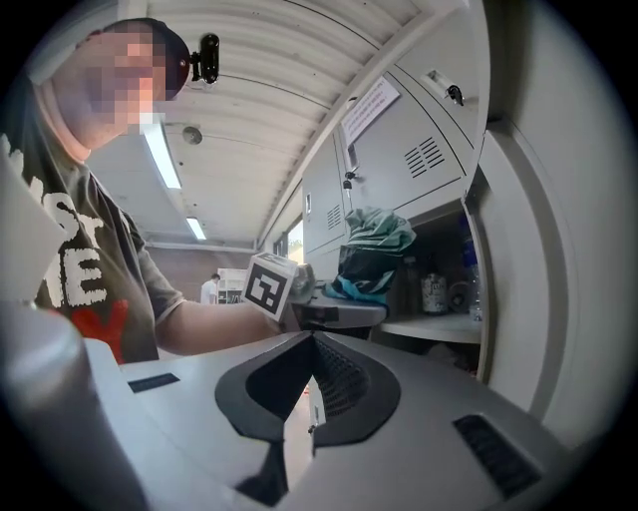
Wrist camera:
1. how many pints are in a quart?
there are 2 pints in a quart.
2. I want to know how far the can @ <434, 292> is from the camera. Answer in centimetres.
34.5
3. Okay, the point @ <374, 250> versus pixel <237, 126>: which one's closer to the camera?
point @ <374, 250>
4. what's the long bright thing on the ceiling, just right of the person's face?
it's a ceiling light.
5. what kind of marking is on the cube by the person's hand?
a black and white square marker
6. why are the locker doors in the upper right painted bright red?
they aren't red, the locker doors are grey.
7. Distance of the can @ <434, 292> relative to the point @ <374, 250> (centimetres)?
32.0
